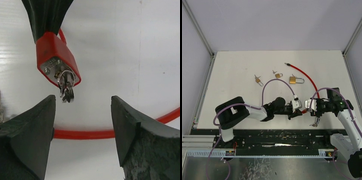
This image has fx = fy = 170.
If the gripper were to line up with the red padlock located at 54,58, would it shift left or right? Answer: Left
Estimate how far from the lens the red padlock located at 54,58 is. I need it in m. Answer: About 0.107 m
